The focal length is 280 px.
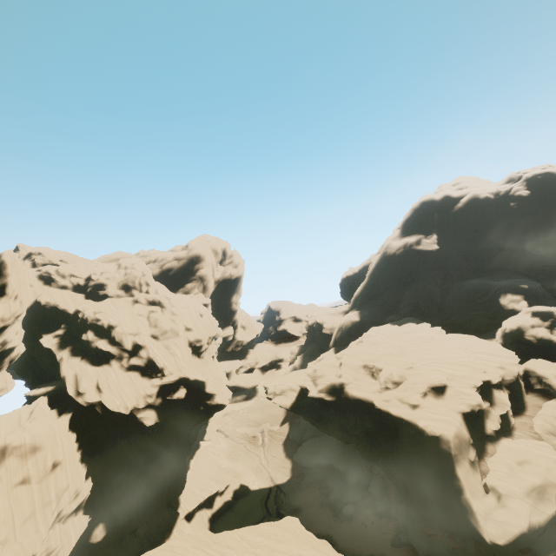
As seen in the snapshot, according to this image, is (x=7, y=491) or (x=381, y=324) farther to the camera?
(x=381, y=324)

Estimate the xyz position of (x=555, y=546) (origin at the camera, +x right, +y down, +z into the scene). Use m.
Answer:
(23.15, 22.43, 23.19)

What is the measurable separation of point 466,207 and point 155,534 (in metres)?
86.7

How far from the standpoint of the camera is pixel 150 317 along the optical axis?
5047 cm

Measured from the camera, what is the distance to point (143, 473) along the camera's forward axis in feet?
124

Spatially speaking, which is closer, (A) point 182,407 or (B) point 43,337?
(A) point 182,407

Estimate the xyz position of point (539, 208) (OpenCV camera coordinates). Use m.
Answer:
(54.17, -14.33, 57.69)

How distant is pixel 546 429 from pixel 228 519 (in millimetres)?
43856

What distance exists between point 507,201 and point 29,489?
92.6m

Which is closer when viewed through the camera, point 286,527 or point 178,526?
point 286,527

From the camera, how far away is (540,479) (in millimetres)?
25875

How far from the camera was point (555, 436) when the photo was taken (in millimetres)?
29703

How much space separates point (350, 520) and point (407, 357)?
22491mm

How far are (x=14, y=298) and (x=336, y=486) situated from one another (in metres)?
50.9

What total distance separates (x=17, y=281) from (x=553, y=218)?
92683mm

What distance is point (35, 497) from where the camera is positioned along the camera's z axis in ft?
93.6

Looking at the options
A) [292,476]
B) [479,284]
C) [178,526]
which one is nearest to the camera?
[178,526]

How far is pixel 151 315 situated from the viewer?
50719 millimetres

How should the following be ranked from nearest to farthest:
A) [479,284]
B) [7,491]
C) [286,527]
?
[286,527], [7,491], [479,284]

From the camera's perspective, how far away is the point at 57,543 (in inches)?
1131

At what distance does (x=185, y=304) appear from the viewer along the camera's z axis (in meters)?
55.0

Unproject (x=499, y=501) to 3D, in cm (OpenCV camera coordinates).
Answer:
(2030, 2046, 2542)

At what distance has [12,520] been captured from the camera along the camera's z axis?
1038 inches
